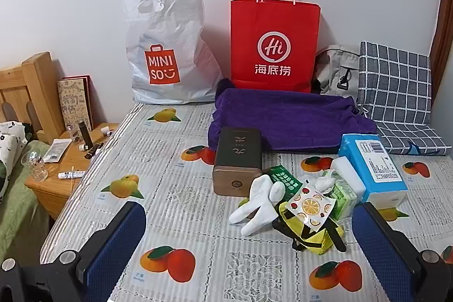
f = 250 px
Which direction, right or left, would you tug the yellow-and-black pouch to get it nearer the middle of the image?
left
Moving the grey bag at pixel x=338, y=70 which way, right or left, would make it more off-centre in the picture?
right
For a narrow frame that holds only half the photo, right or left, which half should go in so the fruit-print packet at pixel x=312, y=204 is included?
right
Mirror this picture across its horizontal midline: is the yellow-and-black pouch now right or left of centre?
right
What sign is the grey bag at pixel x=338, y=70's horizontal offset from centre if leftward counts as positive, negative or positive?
negative
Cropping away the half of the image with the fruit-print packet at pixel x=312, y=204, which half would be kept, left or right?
left
